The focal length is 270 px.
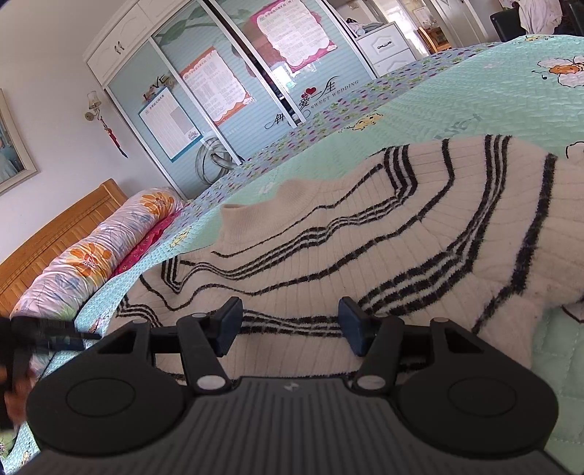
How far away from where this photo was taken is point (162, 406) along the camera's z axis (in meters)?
0.045

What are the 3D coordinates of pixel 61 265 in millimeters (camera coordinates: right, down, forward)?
(-913, 106, 774)

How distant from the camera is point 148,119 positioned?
2.111 meters

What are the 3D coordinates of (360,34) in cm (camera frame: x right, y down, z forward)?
(52.6, -160.9, 166.0)

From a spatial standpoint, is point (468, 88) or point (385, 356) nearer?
point (385, 356)

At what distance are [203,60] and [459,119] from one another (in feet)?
7.556

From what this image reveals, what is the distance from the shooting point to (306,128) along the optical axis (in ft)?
3.409

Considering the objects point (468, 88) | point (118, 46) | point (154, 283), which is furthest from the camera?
point (118, 46)

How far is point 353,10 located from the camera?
183.1 cm

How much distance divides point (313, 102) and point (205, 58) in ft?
3.312

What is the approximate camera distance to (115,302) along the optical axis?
635 mm

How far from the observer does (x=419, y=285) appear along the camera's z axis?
0.112 m

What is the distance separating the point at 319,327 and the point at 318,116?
3.882ft

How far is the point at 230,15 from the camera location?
1624 mm

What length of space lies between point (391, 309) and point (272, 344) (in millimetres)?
61

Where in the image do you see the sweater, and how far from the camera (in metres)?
(328,234), 0.190 metres

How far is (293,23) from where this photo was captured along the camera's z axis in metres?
1.648

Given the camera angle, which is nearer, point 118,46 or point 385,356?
point 385,356
